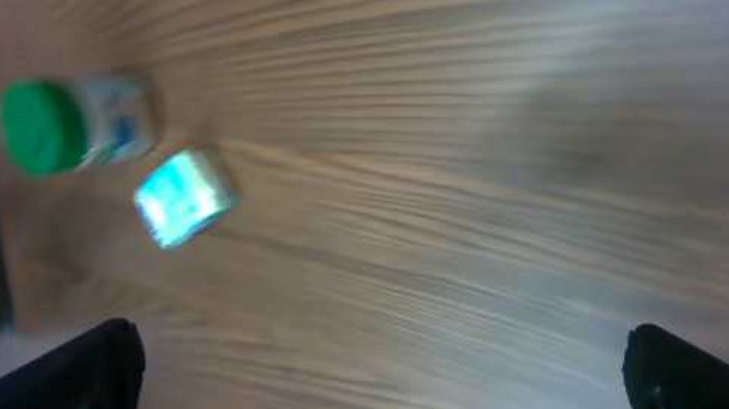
In which direction and by how much should the end effector translate sideways to align with the green-lidded jar? A rough figure will do. Use a full sentence. The lateral offset of the green-lidded jar from the gripper fingertips is 22 cm to the left.
How far does the arm still need to advance before the fingertips are even with the green-lidded jar? A rough figure will do. Use a full sentence. Ignoring sideways offset, the green-lidded jar is ahead of the fingertips along the tool axis by 24 cm.
